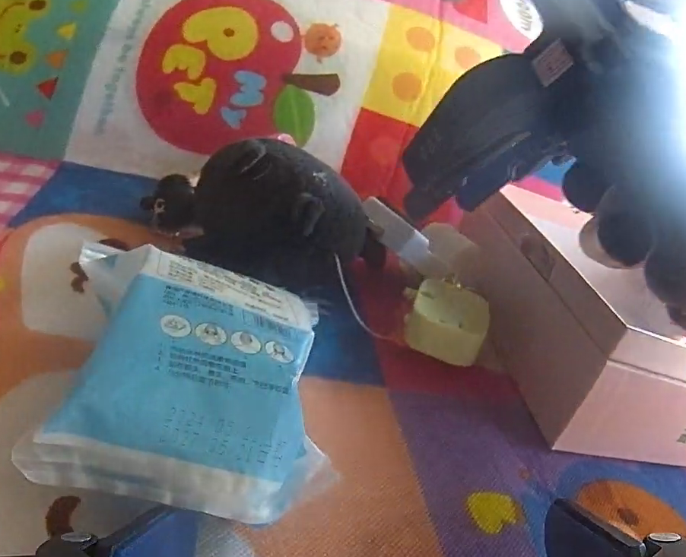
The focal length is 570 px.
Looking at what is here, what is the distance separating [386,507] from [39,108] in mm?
348

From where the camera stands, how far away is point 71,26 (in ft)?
1.16

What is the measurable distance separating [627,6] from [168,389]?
0.18 m

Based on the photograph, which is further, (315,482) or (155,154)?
(155,154)

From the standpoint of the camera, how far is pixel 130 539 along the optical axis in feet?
0.33

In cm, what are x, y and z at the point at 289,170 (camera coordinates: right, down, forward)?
(-2.5, -5.1, 26.2)

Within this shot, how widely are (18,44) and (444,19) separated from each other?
328 mm

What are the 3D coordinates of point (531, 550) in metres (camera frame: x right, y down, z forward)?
(0.067, 0.095, 0.177)

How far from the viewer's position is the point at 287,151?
0.900ft

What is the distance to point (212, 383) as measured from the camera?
0.14 m

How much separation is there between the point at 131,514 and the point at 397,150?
34.3cm

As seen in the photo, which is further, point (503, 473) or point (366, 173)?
point (366, 173)

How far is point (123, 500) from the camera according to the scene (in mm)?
149

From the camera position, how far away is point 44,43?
348 millimetres

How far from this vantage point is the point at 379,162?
42.6 centimetres

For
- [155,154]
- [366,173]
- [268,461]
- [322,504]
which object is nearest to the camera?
[268,461]

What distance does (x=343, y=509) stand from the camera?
6.86 inches

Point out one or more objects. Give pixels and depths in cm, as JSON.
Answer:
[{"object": "pink box", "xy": [631, 350], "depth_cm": 21.3}, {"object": "tissue pack", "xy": [190, 387], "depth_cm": 14.0}]
